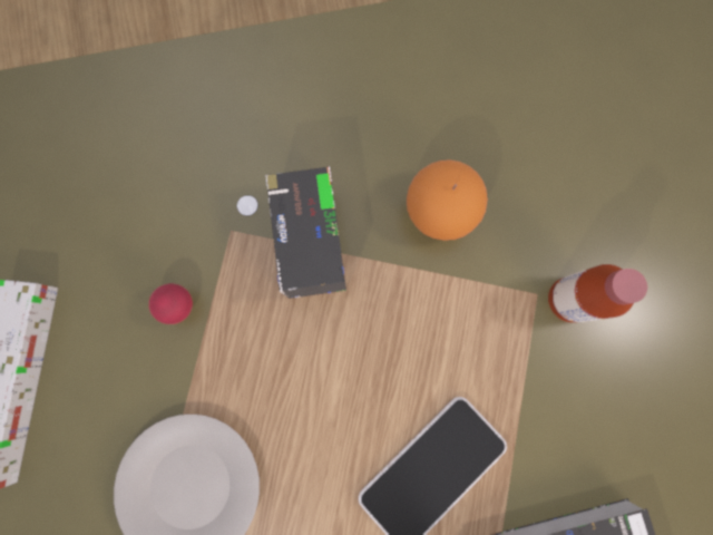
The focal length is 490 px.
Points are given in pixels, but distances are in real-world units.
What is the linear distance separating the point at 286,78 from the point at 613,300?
0.423 meters

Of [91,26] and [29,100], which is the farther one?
[91,26]

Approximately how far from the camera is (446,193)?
1.547 feet

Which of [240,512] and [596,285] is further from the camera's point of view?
[240,512]

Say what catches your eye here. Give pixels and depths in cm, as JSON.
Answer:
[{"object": "box", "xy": [305, 233], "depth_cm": 46.9}, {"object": "plate", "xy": [187, 480], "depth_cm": 49.4}, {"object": "bottle", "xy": [596, 293], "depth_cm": 43.9}, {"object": "phone", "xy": [432, 470], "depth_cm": 49.2}]

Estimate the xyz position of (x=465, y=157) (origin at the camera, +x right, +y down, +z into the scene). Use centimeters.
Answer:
(12.4, -12.6, 55.8)

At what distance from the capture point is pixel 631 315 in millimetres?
528

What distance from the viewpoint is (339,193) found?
0.550m

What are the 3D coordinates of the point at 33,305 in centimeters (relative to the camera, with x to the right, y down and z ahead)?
(-32.7, 3.9, 49.4)

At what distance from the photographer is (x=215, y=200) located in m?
0.548

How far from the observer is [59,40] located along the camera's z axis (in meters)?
1.244

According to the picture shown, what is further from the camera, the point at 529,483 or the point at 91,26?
the point at 91,26

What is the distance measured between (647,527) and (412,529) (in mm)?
221

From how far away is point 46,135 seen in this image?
1.839ft

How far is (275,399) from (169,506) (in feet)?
0.480

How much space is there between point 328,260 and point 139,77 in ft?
1.090

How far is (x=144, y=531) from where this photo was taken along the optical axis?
1.572ft

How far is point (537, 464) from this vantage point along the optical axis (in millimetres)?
502
